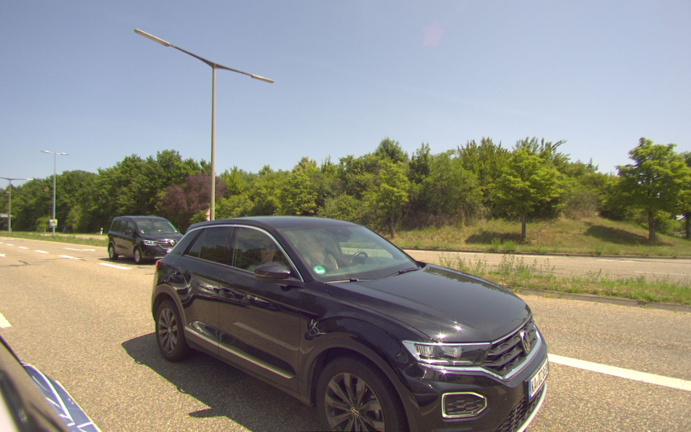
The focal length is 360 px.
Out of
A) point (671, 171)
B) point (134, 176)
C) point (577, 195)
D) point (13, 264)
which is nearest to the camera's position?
point (13, 264)

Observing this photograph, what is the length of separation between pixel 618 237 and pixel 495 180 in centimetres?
937

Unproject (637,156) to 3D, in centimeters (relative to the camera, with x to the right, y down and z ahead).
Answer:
(2112, -404, 2553)

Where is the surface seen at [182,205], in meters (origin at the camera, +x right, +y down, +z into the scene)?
(-20.78, -1.22, 47.35)

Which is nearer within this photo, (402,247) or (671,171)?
(402,247)

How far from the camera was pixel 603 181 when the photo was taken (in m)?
31.8

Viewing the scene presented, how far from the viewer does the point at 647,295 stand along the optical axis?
6.21m

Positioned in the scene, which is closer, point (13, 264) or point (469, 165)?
point (13, 264)

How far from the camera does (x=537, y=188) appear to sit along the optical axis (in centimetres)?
2377

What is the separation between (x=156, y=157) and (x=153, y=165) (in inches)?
72.4

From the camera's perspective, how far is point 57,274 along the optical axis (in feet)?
35.5

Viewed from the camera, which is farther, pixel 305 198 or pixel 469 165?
pixel 305 198

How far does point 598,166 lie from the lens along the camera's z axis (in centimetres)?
3907

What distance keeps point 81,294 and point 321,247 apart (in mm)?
6497

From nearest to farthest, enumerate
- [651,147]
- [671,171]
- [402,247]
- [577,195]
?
[402,247] → [671,171] → [651,147] → [577,195]

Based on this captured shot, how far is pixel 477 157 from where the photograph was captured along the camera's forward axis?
31.0 m

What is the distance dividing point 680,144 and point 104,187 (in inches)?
2811

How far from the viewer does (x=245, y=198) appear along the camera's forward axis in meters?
44.2

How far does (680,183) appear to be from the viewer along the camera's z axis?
2336 centimetres

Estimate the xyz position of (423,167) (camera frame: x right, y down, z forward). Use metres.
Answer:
(7.33, -4.05, 31.42)

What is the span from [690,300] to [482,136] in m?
28.9

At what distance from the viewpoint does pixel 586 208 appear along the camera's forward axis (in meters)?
30.4

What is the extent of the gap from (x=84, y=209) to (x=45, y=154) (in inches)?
1529
